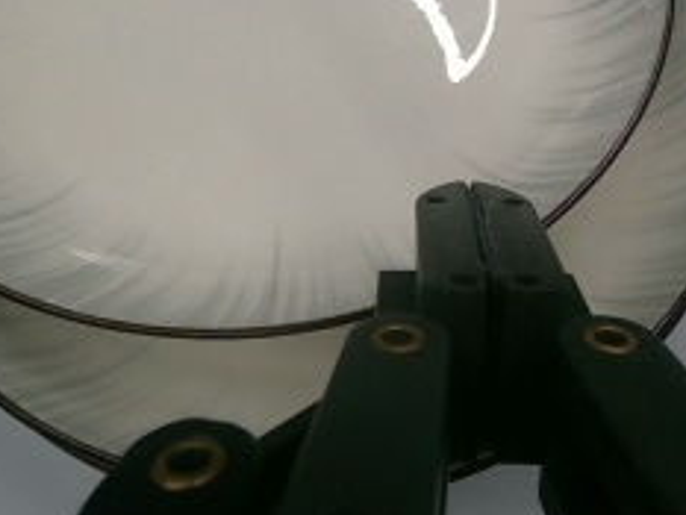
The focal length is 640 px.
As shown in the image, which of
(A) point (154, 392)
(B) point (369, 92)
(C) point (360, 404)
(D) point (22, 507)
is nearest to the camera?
(C) point (360, 404)

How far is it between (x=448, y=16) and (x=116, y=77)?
89 millimetres

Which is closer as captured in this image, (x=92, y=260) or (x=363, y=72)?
(x=92, y=260)

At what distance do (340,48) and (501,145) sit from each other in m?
0.05

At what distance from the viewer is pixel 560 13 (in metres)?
0.16

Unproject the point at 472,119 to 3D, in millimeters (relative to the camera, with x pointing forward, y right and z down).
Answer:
(157, 33, -35)

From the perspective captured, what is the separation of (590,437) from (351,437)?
0.02 meters

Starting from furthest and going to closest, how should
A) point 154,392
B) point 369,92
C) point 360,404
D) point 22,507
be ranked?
point 369,92 → point 22,507 → point 154,392 → point 360,404

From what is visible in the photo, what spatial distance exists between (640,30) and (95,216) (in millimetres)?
128

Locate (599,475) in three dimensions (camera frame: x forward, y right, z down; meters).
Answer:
(0.061, 0.025, 0.021)

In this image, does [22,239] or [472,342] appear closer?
[472,342]

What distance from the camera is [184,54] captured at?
17.3 centimetres

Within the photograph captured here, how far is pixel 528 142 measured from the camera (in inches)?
5.69

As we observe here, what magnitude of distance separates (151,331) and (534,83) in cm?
10.6

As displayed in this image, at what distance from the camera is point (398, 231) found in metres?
0.14

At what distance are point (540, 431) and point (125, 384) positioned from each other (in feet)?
0.24

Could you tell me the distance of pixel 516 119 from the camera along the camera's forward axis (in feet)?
0.50

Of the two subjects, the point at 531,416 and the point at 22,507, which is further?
the point at 22,507

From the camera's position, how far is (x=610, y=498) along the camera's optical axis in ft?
0.20

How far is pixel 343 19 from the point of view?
17.4cm

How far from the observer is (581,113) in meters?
0.14

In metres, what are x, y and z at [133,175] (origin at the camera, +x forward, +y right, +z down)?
(0.156, -0.048, -0.020)

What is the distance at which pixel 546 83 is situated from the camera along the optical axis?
0.501 ft
